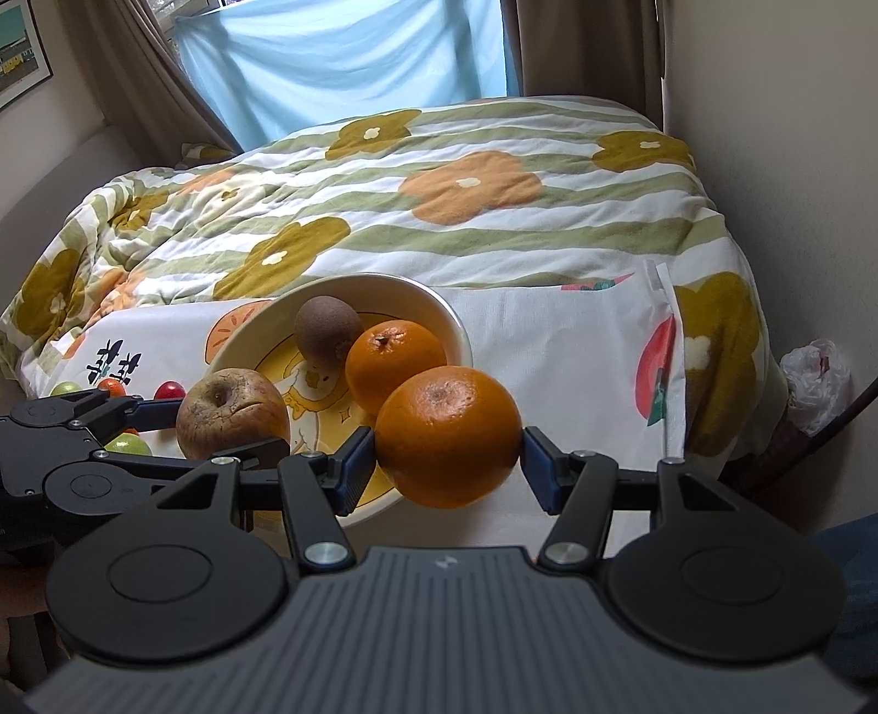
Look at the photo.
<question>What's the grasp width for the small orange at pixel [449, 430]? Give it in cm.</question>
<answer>Roughly 4.8 centimetres</answer>
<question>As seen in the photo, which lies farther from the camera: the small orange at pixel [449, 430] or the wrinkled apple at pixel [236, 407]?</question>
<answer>The wrinkled apple</answer>
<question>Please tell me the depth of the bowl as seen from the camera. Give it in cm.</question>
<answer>Roughly 26.5 centimetres</answer>
